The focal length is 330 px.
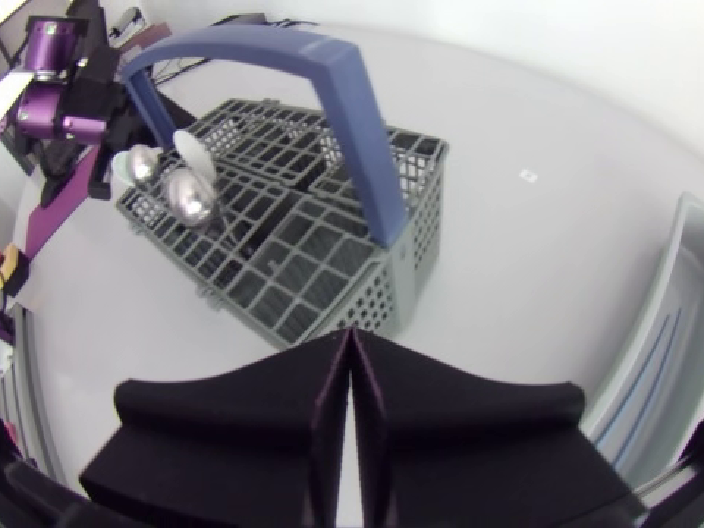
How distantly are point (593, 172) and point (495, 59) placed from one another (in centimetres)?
30.5

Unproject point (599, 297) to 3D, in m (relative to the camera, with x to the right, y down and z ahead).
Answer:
(0.211, 0.031, 0.228)

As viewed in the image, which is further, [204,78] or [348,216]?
[204,78]

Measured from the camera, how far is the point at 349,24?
0.661 m

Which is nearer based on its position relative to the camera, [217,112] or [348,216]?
[348,216]

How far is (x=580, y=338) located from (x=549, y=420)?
0.773 feet

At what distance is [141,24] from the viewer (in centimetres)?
88.2

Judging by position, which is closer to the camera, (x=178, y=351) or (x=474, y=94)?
(x=178, y=351)

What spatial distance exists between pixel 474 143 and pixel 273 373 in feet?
1.211

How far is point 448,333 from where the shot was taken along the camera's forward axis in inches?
9.61

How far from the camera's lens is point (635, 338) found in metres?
0.159

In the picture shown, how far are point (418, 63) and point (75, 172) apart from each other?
0.790 meters

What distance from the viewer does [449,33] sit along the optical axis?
19.90 inches

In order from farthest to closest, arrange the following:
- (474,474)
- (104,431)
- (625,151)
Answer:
1. (625,151)
2. (104,431)
3. (474,474)

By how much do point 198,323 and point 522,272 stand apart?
0.295 meters

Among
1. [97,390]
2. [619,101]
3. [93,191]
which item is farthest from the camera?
[619,101]

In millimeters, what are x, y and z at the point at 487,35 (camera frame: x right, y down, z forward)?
(242, -402, 455)

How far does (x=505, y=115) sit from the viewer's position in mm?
374

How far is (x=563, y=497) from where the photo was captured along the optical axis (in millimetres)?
28

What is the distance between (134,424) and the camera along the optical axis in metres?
0.039

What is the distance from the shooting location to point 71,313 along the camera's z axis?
1.098 feet

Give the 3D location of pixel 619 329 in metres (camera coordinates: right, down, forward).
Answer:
(0.222, 0.058, 0.208)

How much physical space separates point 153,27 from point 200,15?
0.673m
